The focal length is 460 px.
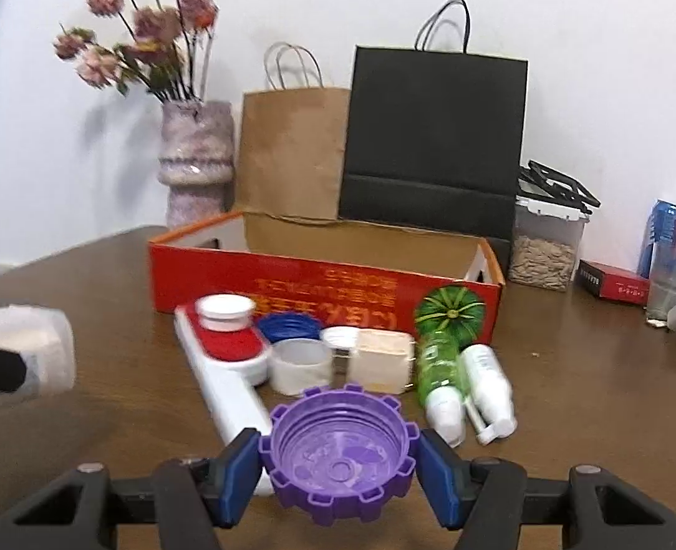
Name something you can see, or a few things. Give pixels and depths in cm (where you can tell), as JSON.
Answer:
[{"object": "container", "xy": [32, 334]}, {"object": "purple notched cap", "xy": [338, 452], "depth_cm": 13.5}]

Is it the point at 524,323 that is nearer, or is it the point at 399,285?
the point at 399,285

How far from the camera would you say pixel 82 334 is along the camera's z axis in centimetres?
38.3

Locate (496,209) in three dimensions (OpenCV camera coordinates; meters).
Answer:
(0.218, -0.094, 0.613)

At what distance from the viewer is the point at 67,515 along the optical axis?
0.070 metres

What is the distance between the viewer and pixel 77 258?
63.5 centimetres

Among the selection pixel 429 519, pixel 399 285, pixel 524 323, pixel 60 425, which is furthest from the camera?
pixel 524 323

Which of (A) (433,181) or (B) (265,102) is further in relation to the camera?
(B) (265,102)

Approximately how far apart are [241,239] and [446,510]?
1.827ft

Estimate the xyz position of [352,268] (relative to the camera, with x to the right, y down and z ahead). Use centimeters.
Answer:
(1.2, -0.5, 37.9)

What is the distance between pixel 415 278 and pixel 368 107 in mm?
365

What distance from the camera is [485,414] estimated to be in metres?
0.278

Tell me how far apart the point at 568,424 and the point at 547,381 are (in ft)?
0.224

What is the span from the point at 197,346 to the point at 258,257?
103mm

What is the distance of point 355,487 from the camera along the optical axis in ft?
0.406

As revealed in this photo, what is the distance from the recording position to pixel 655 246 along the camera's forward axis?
21.54 inches

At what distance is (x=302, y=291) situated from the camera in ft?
1.293

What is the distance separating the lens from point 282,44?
29.57 inches
